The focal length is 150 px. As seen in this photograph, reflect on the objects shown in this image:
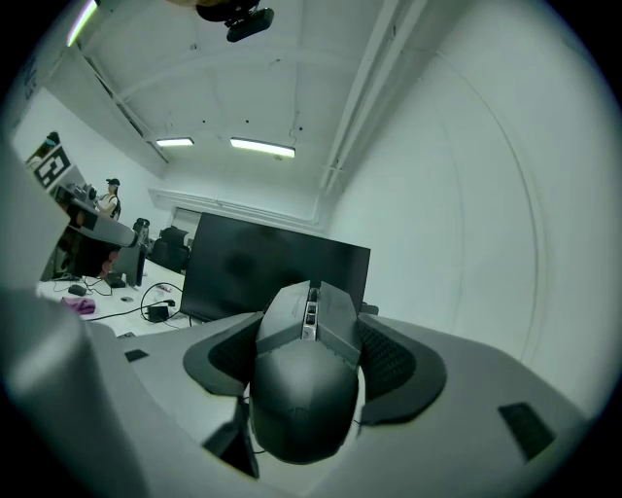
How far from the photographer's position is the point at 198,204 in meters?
3.419

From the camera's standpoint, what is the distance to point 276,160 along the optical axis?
3.346 metres

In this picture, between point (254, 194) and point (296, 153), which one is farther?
point (254, 194)

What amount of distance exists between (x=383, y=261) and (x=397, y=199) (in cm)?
49.2

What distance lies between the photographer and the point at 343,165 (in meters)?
2.605

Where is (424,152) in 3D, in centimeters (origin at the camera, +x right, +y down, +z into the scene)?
(75.2, -61.5, 73.0)

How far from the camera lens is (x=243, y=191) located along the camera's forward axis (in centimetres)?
347.7

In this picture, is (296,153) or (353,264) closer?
(353,264)

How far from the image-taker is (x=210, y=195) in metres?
3.405

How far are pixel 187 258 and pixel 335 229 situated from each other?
247.1cm

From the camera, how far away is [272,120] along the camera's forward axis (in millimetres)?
2205

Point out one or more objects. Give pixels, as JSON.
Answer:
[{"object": "computer mouse", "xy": [303, 389]}]

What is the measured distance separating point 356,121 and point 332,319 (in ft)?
6.961

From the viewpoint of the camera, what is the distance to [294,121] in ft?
7.134

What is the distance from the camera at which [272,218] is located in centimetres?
349.3

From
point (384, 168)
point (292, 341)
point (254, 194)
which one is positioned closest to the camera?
point (292, 341)

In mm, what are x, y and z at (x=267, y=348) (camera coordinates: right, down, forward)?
(-22, 53, 65)

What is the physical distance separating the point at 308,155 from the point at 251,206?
5.871 ft
